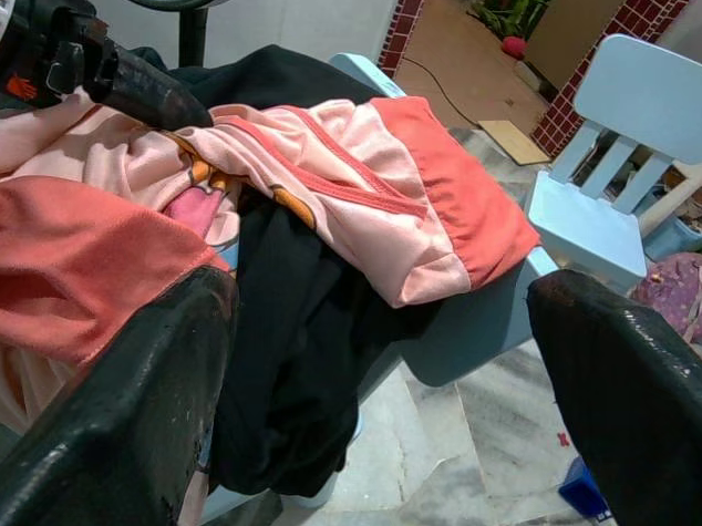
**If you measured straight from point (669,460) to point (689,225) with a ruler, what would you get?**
Roughly 74.2 inches

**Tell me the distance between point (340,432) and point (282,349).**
Roughly 4.3 inches

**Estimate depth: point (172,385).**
Roughly 2.7 inches

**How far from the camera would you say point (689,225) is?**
Roughly 61.5 inches

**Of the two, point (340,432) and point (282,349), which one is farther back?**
Point (340,432)

